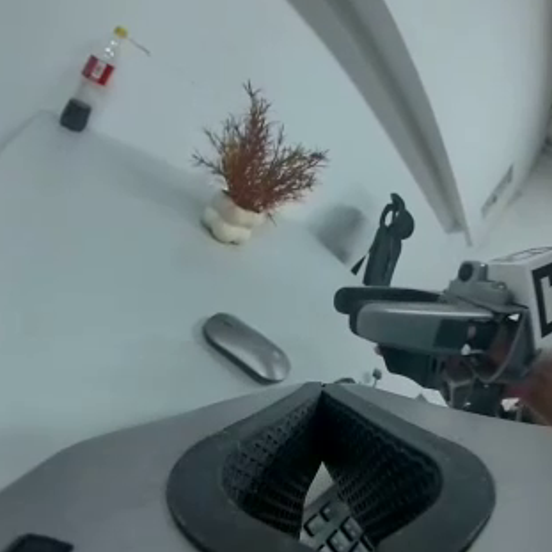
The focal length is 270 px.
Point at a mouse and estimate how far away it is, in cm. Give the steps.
Position in the image: (244, 345)
Edges: (210, 319), (284, 377)
Apparent size = √((284 - 210)² + (377 - 319)²) = 94 px
Real size ≈ 10.1 cm
Depth = focal length · real size / apparent size = 270 · 10.1 / 94 = 29.0 cm
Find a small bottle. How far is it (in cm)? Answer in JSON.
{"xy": [98, 71], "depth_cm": 39.1}
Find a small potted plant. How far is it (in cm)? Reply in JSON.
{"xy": [260, 171], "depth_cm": 45.8}
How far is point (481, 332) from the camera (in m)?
0.173
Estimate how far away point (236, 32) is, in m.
0.550
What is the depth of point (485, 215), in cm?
234.4
